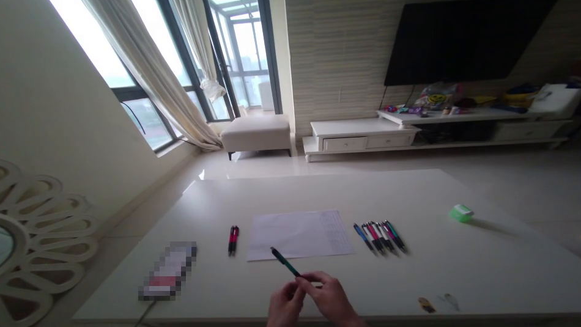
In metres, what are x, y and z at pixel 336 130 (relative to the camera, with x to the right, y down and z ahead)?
(0.422, -0.401, 1.845)

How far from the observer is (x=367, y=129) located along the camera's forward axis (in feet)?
6.06

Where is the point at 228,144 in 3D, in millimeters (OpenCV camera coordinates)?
(-637, -247, 2005)

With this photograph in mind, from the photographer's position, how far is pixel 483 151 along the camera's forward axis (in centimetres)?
165.9

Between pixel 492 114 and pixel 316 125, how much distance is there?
4.954 ft

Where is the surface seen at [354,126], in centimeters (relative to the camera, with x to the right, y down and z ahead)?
(62.5, -46.9, 194.2)

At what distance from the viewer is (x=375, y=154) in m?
2.04

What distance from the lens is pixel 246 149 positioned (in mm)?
2077

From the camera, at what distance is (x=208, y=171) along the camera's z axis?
2489 millimetres

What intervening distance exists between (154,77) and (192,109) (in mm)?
420

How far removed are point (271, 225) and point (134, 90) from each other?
6.273ft

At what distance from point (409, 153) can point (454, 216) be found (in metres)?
1.41

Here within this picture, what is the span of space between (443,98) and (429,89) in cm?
17.7

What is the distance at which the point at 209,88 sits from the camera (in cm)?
246.4

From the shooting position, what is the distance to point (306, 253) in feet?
1.71

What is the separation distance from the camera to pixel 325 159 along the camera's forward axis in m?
2.03

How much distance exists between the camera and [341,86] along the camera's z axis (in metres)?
1.99

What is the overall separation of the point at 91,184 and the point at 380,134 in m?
2.13
